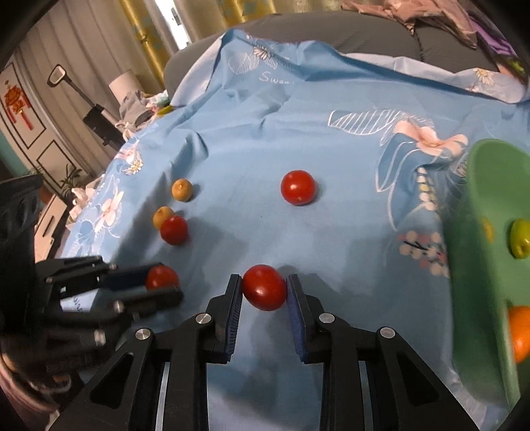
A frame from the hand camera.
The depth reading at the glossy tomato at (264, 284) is 10.8 cm.
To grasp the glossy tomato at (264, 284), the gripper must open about 2.8 cm.
